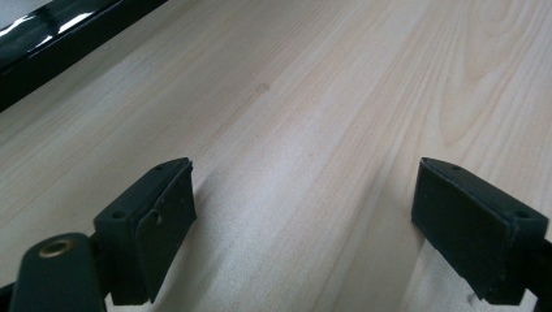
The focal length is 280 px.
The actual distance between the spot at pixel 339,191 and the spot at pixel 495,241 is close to 5.1 cm.
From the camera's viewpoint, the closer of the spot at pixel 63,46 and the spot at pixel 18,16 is the spot at pixel 63,46.
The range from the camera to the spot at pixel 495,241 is 6.2 cm.
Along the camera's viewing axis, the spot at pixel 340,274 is 9.1 cm out.
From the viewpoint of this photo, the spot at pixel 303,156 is 11.3 cm away.
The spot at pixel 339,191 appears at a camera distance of 10.5 cm.
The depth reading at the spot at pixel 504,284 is 6.2 cm.
